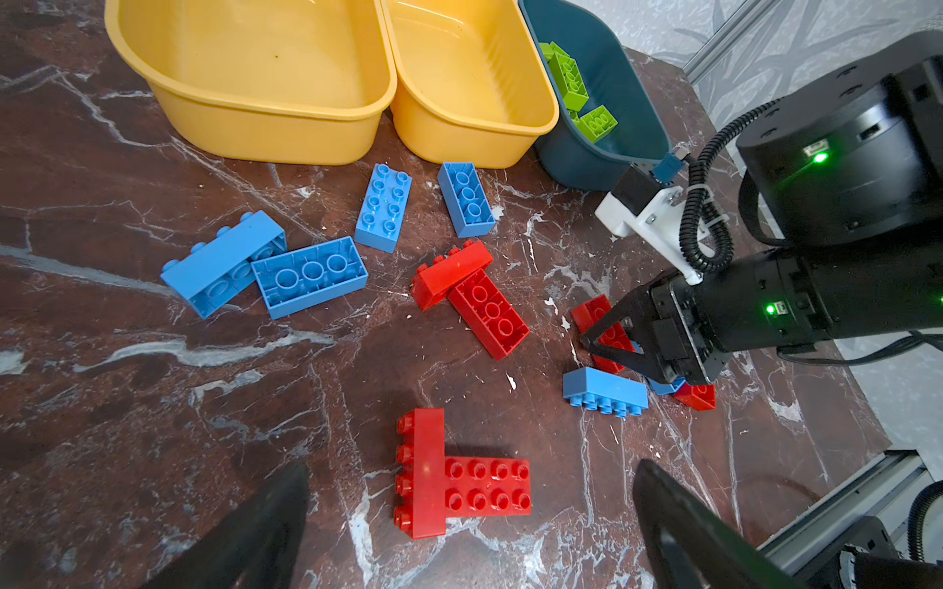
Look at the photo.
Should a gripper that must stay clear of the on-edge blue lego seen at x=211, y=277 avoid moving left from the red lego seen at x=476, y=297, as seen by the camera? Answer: Yes.
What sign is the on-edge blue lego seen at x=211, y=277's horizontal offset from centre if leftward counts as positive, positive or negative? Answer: Positive.
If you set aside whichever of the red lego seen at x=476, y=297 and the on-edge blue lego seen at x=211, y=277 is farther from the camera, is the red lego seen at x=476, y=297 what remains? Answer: No.
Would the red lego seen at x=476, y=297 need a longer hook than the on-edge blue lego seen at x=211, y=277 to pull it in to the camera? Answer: Yes.
